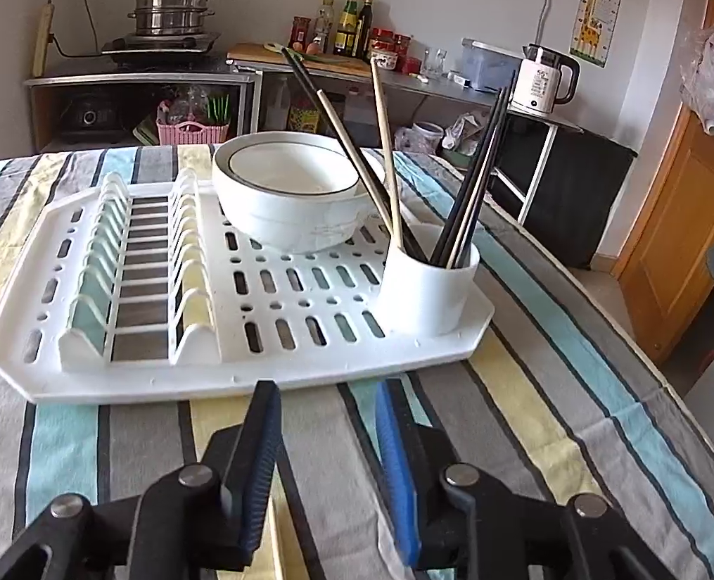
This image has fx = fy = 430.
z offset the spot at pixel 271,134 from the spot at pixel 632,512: 18.8 cm.
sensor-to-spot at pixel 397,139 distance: 159.9 cm.
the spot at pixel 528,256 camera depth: 48.8 cm.
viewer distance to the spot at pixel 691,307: 125.7 cm.
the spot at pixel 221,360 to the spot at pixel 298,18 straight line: 151.1 cm.
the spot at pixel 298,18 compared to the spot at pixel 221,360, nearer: The spot at pixel 221,360.
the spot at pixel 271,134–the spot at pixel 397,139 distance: 127.8 cm.
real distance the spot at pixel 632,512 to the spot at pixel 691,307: 147.6 cm.
